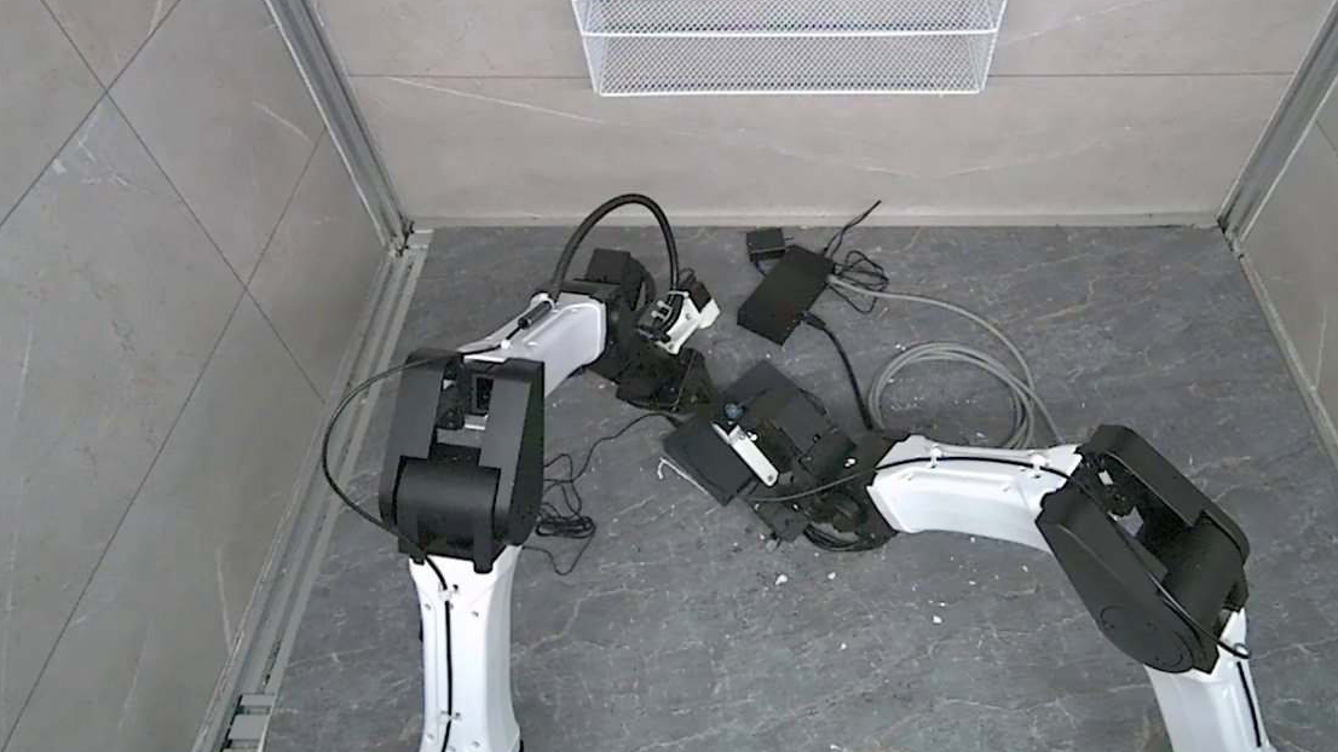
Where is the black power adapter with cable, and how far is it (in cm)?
(765, 244), 121.8 cm
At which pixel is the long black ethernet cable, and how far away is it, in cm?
(807, 314), 111.6 cm
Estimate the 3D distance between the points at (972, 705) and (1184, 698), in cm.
29.1
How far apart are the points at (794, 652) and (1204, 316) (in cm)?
68.5
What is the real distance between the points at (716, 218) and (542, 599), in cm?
58.3
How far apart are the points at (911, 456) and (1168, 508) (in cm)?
19.6
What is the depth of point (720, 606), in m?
0.892
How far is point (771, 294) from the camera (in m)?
1.143
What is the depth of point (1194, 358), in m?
1.098
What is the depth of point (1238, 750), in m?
0.597
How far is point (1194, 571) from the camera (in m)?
0.531
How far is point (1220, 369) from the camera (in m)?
1.087
